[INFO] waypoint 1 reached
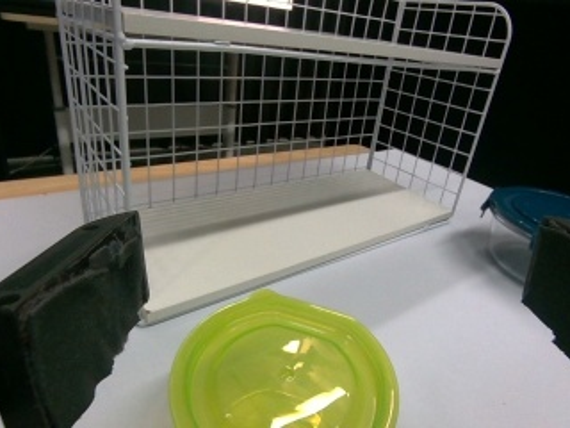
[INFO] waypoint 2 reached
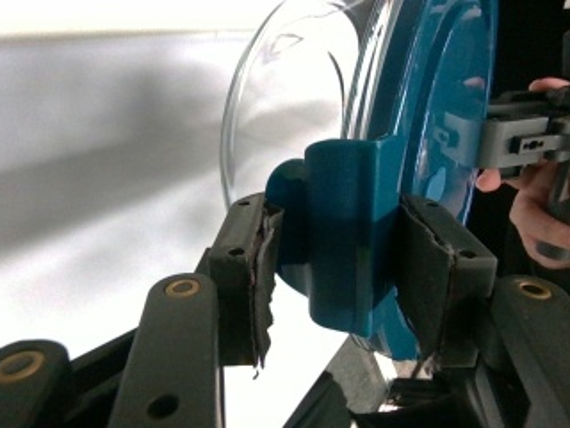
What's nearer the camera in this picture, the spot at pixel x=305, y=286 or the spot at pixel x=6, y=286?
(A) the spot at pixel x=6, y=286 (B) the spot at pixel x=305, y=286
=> (B)
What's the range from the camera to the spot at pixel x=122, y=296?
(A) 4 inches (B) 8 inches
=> (B)
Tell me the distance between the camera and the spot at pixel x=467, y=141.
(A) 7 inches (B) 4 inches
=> (A)
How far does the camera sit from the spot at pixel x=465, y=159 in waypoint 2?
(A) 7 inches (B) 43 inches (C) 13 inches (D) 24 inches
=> (A)
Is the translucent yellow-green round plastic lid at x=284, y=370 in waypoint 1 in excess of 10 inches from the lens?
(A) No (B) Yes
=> (A)
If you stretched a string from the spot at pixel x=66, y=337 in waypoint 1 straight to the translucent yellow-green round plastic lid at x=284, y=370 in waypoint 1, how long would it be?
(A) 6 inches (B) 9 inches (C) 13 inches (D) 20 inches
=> (A)
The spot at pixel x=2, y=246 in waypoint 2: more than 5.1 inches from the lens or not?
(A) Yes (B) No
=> (A)
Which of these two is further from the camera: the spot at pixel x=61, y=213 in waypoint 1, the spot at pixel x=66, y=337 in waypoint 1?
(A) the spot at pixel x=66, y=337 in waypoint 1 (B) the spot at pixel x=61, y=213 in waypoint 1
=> (B)
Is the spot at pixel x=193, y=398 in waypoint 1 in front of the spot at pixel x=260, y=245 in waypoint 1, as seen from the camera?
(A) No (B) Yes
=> (B)
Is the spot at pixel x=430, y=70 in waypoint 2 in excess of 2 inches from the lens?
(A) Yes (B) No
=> (A)
